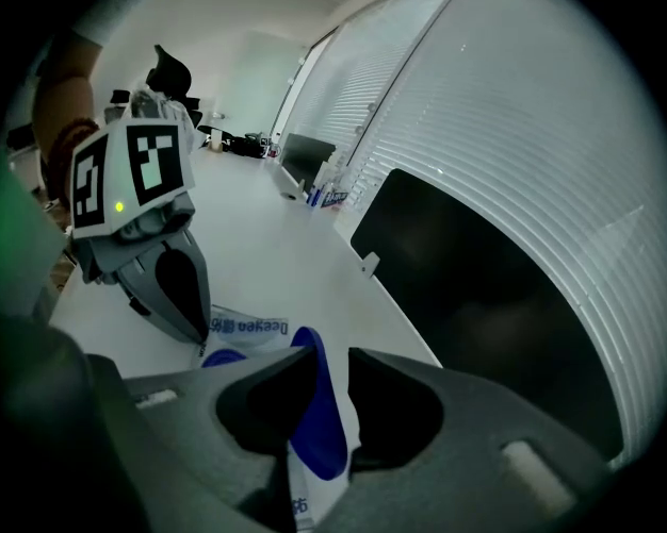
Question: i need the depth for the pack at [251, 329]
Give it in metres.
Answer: The camera is 0.165 m from the pack at [251, 329].

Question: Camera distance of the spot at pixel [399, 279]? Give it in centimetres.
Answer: The depth is 32.7 cm.

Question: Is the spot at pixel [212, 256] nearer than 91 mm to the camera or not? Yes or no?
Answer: No

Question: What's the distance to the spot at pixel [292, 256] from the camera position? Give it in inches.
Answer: Somewhere near 12.6 in.

